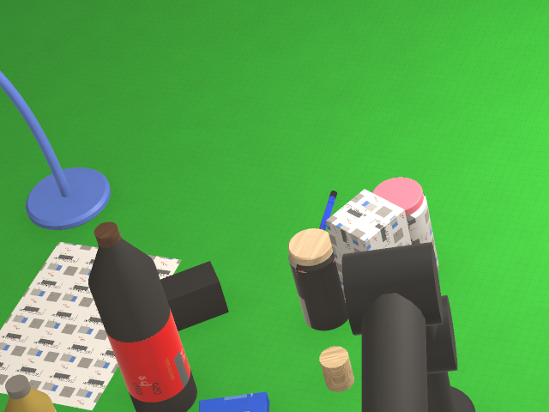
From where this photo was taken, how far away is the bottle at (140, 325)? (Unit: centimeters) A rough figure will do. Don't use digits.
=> Two hundred nineteen centimetres
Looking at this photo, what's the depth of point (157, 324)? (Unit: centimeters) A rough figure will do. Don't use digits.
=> Two hundred twenty centimetres
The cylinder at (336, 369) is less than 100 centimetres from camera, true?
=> No
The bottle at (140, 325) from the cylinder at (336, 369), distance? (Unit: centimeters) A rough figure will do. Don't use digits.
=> Twenty-seven centimetres
